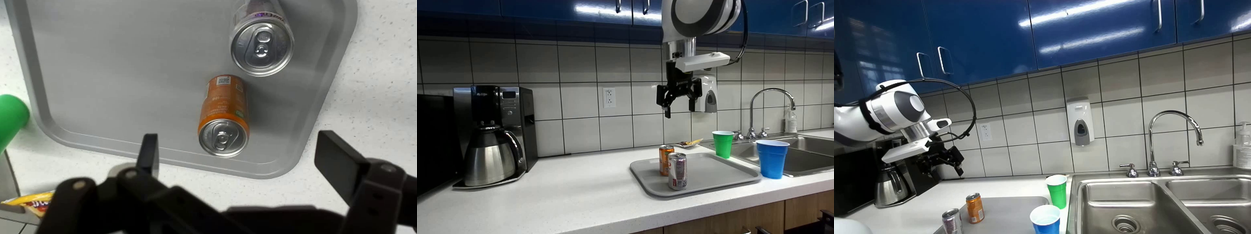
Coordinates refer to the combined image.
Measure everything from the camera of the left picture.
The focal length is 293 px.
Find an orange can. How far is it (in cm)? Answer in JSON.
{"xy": [223, 110], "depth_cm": 31.4}
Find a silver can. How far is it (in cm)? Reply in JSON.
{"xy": [262, 36], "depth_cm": 24.9}
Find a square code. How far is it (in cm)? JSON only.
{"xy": [223, 80], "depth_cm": 37.3}
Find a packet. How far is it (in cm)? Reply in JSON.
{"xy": [33, 201], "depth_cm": 59.0}
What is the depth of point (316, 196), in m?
0.487
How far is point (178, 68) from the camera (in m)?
0.393
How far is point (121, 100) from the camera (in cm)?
43.8
